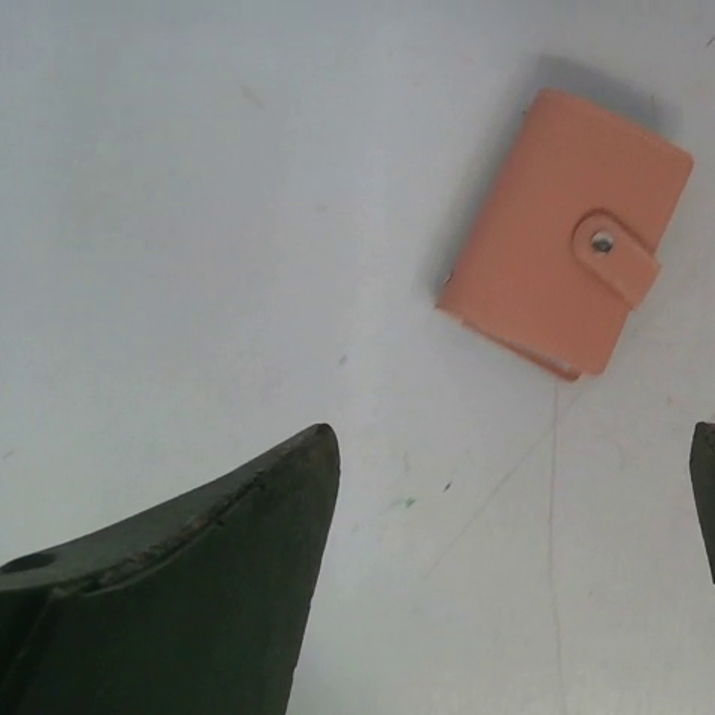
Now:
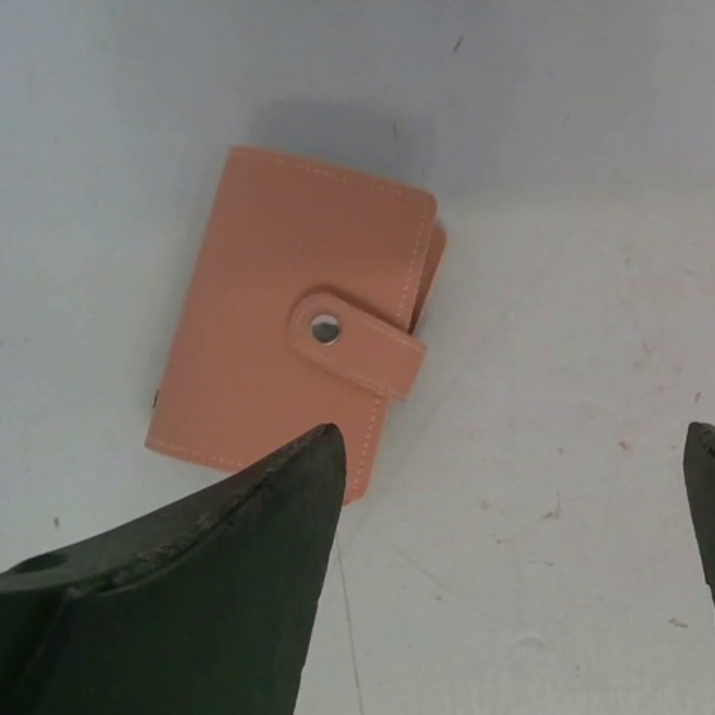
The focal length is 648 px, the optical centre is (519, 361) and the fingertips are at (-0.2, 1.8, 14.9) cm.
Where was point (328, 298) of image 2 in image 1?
[607, 220]
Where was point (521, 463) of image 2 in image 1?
[701, 373]
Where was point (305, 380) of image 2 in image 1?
[578, 280]
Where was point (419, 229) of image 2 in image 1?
[678, 180]
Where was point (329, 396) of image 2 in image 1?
[592, 295]
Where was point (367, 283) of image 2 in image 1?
[634, 213]
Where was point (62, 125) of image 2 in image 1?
[397, 44]
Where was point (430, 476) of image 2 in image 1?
[634, 372]
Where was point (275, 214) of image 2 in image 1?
[575, 148]
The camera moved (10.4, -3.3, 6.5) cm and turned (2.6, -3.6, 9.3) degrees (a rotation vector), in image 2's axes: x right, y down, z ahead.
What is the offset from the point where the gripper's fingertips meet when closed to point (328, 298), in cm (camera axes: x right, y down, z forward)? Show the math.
Match in image 1: (607, 220)
Lens distortion: small
Without the rotation = (607, 220) rotated by (-2.6, 3.6, -9.3) degrees = (626, 234)
Shift in x = 626 − 328 = 298 px
Pixels from centre = 626 − 519 = 107 px
Depth = (focal length × move right − pixels from centre × move ahead) / shift = (648 × 10.4 − 107 × 6.5) / 298 = (6739.2 − 695.5) / 298 = 6043.7 / 298 = 20.3 cm
Right of the camera = (x − centre x) × depth / focal length = (328 − 519) × 20.3 / 648 = -6.0 cm
Down from the camera = (y − centre y) × depth / focal length = (298 − 361) × 20.3 / 648 = -2.0 cm
Offset = (right, down, depth) − fingertips = (-6.0, -2.0, 20.3) − (-0.2, 1.8, 14.9) = (-5.8, -3.8, 5.4) cm
Between the fingers? no
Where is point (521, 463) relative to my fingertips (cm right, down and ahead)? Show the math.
Match in image 1: (701, 373)
Lens distortion: small
Without the rotation = (701, 373) rotated by (-2.6, 3.6, -9.3) degrees = (748, 369)
Shift in x = 748 − 521 = 227 px
Pixels from centre = 748 − 519 = 229 px
Depth = (focal length × move right − pixels from centre × move ahead) / shift = (648 × 10.4 − 229 × 6.5) / 227 = (6739.2 − 1488.5) / 227 = 5250.7 / 227 = 23.1 cm
Right of the camera = (x − centre x) × depth / focal length = (521 − 519) × 23.1 / 648 = 0.1 cm
Down from the camera = (y − centre y) × depth / focal length = (463 − 361) × 23.1 / 648 = 3.6 cm
Offset = (right, down, depth) − fingertips = (0.1, 3.6, 23.1) − (-0.2, 1.8, 14.9) = (0.3, 1.8, 8.2) cm
Between the fingers? no
